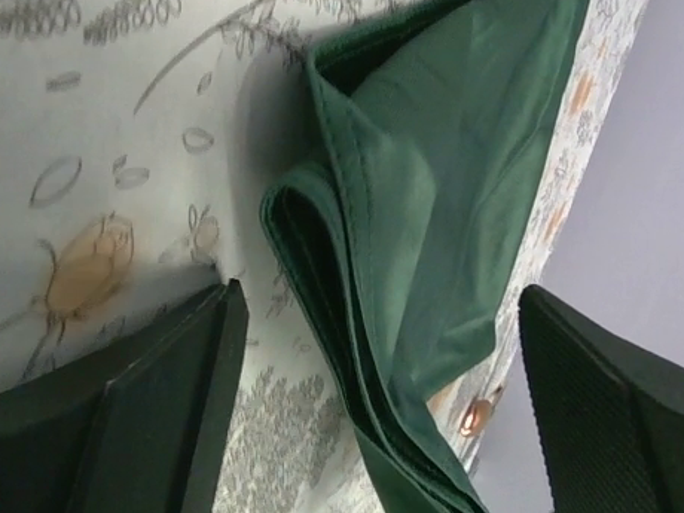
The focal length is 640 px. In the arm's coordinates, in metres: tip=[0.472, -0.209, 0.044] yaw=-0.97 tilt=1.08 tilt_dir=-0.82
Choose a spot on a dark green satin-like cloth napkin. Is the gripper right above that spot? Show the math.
Dark green satin-like cloth napkin: at (397, 211)
Where the gripper would land: (347, 278)
Gap right in the picture ≈ 0.027 m
Gap up in the picture ≈ -0.001 m
Picture right, in the arm's axes = (cos(yaw), sin(yaw)) = (cos(-0.97), sin(-0.97)) = (0.565, -0.825)
Picture up, in the arm's axes = (-sin(yaw), cos(yaw)) = (0.825, 0.565)
Move = gap right × picture right + gap up × picture up = 0.027 × (0.565, -0.825) + (-0.001) × (0.825, 0.565) = (0.014, -0.023) m
New position = tip + move = (0.472, -0.209) + (0.014, -0.023) = (0.486, -0.232) m
Distance to move = √(0.014² + (-0.023)²) = 0.027 m
Lined up (within 0.02 m)? 0.027 ≥ 0.02, so no
